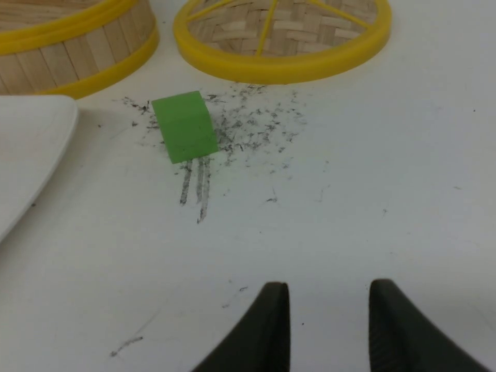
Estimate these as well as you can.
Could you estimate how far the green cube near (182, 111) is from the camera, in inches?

The depth is 12.9 inches.

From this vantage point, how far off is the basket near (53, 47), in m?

It's 0.379 metres away.

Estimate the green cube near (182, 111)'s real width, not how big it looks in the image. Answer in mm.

That'd be about 35 millimetres.

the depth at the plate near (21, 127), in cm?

About 36.6 centimetres from the camera.

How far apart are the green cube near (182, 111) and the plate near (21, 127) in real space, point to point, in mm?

roughly 141 millimetres

